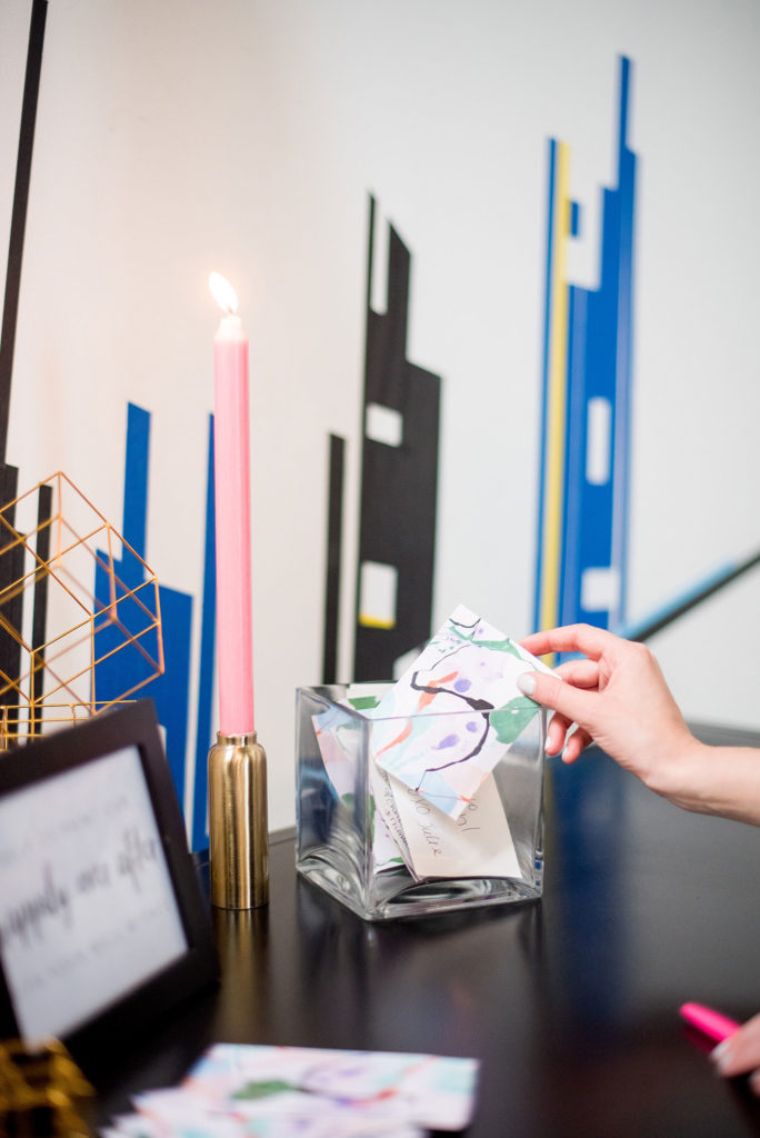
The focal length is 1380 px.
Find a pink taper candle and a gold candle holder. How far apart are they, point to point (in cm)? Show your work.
Pink taper candle: at (232, 519), depth ≈ 83.0 cm
Gold candle holder: at (238, 822), depth ≈ 83.5 cm
Gap in the image plane ≈ 18.4 cm
Depth gap = 83.5 - 83.0 = 0.5 cm
Straight-line distance = sqrt(gap in the image plane^2 + depth gap^2) = sqrt(18.4^2 + 0.5^2) = 18.4 cm
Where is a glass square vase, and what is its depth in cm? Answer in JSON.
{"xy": [428, 857], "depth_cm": 83.5}
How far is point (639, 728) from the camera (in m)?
0.839
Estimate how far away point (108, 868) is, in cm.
71.1
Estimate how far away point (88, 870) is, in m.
0.701
